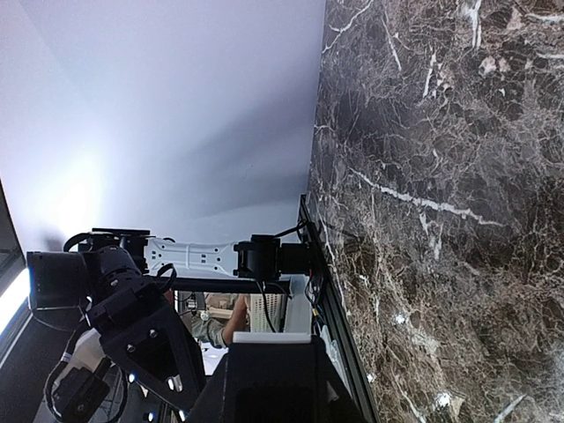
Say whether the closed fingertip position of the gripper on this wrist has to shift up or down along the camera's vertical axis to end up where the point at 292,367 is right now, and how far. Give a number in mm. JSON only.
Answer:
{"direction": "up", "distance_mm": 16}

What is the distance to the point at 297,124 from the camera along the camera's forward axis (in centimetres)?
67.1

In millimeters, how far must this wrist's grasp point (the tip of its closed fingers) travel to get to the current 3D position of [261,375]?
35

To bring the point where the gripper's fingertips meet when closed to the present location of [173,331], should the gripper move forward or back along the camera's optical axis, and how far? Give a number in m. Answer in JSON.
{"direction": "forward", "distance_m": 0.107}

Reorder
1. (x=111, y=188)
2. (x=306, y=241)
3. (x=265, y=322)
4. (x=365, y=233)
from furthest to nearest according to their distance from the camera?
(x=265, y=322) → (x=111, y=188) → (x=306, y=241) → (x=365, y=233)

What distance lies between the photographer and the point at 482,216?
15.6cm

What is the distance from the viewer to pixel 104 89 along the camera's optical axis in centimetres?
60.1

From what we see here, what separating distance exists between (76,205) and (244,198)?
486mm

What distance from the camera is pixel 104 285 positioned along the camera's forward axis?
248mm

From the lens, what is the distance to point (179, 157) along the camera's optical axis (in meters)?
0.693

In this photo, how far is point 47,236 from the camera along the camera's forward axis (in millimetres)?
769

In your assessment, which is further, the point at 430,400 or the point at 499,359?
the point at 430,400

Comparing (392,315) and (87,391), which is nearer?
(87,391)

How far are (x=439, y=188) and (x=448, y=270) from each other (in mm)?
62

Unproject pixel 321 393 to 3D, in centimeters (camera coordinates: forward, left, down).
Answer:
(6.4, -1.2, 4.4)

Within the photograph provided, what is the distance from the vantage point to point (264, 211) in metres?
0.771

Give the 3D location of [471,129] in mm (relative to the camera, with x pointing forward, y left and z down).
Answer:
(165, -130, -54)

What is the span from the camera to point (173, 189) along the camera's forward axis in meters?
0.729

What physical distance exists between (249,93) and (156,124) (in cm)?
23.0

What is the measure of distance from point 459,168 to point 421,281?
0.097 meters

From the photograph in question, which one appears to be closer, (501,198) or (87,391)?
(501,198)

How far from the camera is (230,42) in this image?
582 mm

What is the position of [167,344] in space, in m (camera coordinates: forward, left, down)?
(0.217, 0.085, 0.106)

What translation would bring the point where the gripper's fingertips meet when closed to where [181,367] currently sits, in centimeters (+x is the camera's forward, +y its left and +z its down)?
(9.0, 6.4, 5.6)

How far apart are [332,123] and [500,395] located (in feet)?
1.513

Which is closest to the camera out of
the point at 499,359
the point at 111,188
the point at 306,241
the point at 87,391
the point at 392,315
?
the point at 499,359

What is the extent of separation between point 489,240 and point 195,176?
0.661 meters
